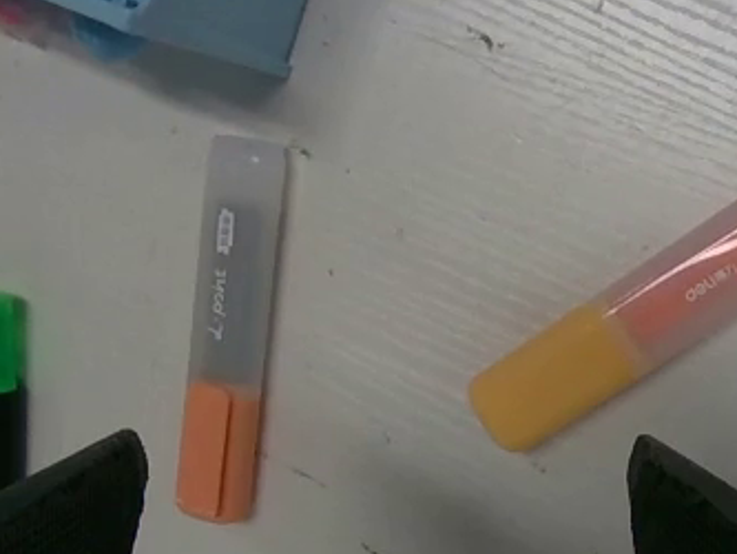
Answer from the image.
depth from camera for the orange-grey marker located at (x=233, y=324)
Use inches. Maybe 10.1 in.
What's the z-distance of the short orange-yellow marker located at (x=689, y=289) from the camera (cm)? It's roughly 21.3 cm from the lens.
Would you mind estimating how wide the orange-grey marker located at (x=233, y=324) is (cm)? 2.4 cm, roughly.
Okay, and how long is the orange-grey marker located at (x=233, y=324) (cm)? close to 11.4 cm
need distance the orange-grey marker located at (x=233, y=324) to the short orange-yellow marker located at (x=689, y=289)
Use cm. Approximately 12.9 cm.
